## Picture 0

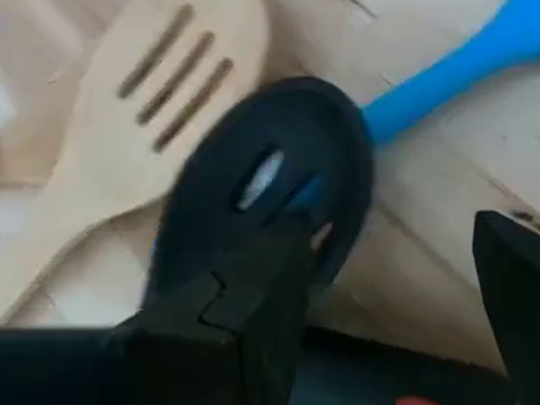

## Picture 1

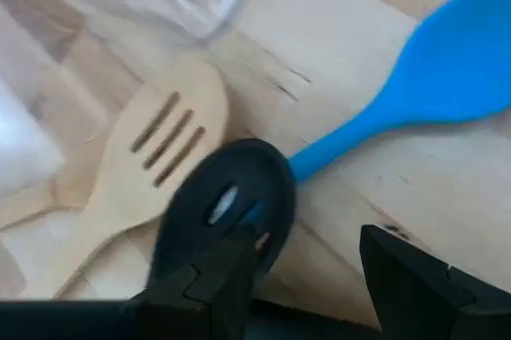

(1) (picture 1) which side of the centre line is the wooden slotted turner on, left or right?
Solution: left
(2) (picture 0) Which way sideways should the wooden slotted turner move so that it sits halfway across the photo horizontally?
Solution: right
